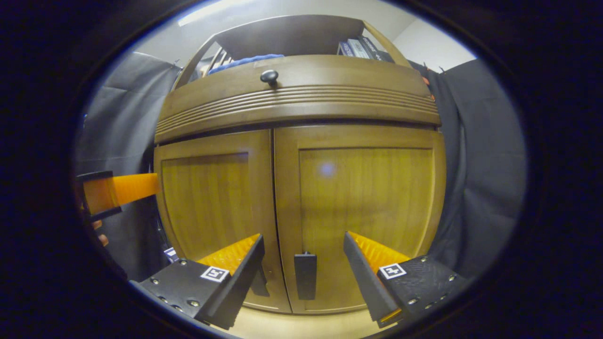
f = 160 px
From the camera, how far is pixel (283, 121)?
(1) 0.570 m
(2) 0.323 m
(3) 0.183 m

3

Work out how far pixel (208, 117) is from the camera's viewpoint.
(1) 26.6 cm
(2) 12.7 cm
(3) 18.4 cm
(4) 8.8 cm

3

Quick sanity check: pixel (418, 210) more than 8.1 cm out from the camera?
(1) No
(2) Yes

2

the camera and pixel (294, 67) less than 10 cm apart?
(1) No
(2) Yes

1

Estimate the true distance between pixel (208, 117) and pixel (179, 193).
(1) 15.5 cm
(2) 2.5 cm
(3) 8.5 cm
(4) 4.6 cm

1

